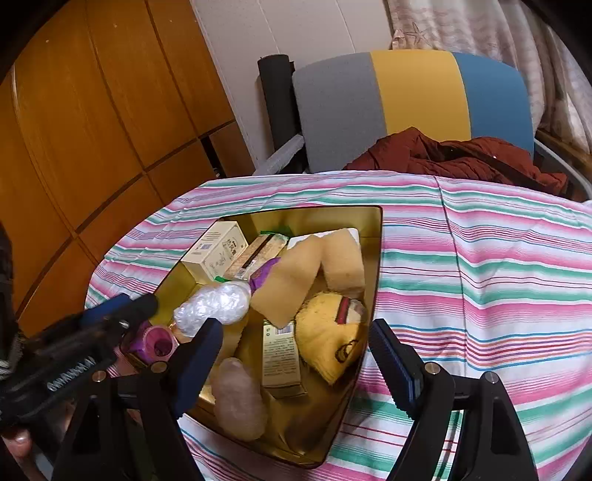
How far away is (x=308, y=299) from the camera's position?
0.665ft

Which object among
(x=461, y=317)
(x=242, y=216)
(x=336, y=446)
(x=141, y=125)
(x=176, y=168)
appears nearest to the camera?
(x=336, y=446)

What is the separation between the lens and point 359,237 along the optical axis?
0.30 meters

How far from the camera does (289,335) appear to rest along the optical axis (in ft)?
0.62

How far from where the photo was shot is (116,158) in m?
0.60

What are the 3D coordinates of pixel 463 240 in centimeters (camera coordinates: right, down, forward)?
(22.7, -2.6, 24.5)

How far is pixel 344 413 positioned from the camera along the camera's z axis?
115mm

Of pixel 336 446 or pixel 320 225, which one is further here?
pixel 320 225

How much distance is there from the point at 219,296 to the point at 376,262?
0.18 m

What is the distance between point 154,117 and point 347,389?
43.93 inches

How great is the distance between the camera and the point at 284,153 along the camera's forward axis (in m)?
0.81

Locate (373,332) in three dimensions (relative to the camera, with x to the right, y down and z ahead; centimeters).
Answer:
(4.0, 3.7, 10.7)

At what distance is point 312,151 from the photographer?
3.144 feet

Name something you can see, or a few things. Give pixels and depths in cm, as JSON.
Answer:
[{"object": "slim printed carton", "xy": [279, 355], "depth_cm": 17.5}, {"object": "dark red garment", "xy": [455, 159], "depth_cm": 43.8}, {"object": "striped tablecloth", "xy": [481, 259], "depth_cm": 21.6}, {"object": "yellow plush toy", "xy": [326, 333], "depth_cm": 16.9}]

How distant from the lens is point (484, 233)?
237 millimetres

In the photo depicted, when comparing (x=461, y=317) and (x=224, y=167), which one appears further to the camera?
(x=224, y=167)

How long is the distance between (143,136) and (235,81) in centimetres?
72.5

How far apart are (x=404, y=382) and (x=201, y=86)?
1.42 meters
